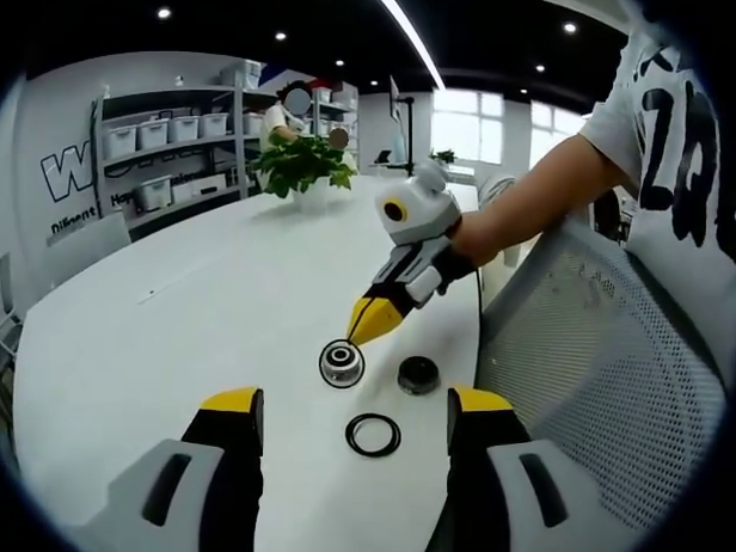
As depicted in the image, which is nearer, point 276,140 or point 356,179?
point 276,140

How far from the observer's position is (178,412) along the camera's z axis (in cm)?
18.7

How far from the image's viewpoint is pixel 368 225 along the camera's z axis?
72.8 cm

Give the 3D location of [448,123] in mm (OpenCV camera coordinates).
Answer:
(1741, -3277, 4548)

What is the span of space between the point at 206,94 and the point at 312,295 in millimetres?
2685

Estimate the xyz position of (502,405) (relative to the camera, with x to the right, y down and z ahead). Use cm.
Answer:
(5.4, 5.2, 8.2)

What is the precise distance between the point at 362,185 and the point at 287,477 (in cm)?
146.8

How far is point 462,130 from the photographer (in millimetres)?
4499

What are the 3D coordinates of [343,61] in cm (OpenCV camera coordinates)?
(-43.2, -387.7, 334.4)

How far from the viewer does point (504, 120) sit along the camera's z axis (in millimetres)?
4021

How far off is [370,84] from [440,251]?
234.49 inches

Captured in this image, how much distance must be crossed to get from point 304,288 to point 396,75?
220.55 inches

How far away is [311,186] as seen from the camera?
33.58 inches

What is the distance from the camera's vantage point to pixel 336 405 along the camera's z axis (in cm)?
22.5

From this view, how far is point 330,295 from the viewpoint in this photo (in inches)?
15.77

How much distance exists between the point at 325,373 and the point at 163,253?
0.692 metres

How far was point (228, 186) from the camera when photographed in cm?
238.5

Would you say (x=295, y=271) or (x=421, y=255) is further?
(x=295, y=271)

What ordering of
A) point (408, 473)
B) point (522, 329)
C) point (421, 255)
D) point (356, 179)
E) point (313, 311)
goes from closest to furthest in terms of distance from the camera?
point (408, 473) → point (421, 255) → point (522, 329) → point (313, 311) → point (356, 179)

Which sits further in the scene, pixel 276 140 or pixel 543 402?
pixel 276 140

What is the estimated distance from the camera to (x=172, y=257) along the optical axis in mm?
560

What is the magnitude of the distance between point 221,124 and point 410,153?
1.794 meters

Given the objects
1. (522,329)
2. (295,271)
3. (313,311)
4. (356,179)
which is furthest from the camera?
(356,179)
